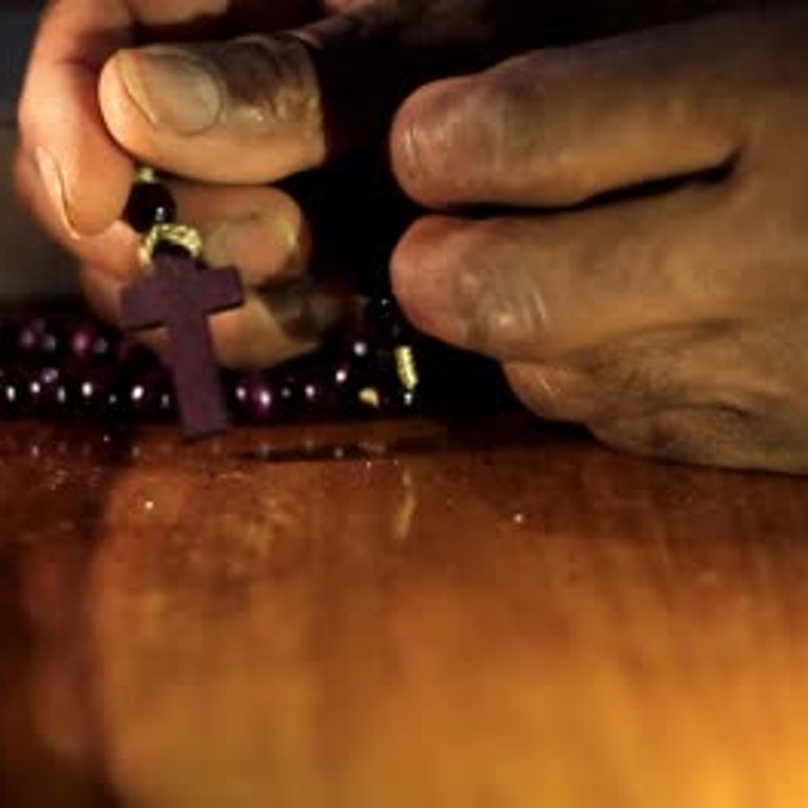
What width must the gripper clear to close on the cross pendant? Approx. 0.016 m.
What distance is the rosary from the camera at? Approx. 0.449 m.
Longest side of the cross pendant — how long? Approx. 0.026 m.
